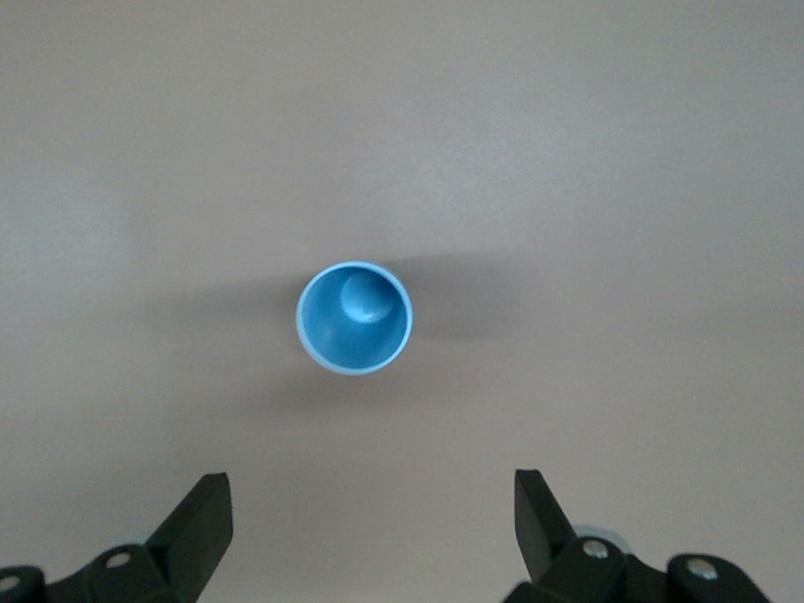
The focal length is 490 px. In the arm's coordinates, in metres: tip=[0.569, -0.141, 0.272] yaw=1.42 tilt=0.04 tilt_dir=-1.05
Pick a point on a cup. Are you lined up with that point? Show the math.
Cup: pixel (356, 308)
Where the gripper would land: (396, 349)
Offset right in the image ≈ -0.040 m
Offset up in the image ≈ 0.015 m
Image right, in the arm's axes = (cos(yaw), sin(yaw)) = (cos(1.42), sin(1.42)) = (0.150, 0.989)
Image up, in the arm's axes = (-sin(yaw), cos(yaw)) = (-0.989, 0.150)
Move = offset right * image right + offset up * image up = -0.040 * (0.150, 0.989) + 0.015 * (-0.989, 0.150) = (-0.021, -0.037) m
Goal = tip + move = (0.569, -0.141) + (-0.021, -0.037) = (0.548, -0.178) m
Length of the move = sqrt((-0.021)^2 + (-0.037)^2) = 0.043 m
Lined up (within 0.02 m)? 0.043 >= 0.02, so no
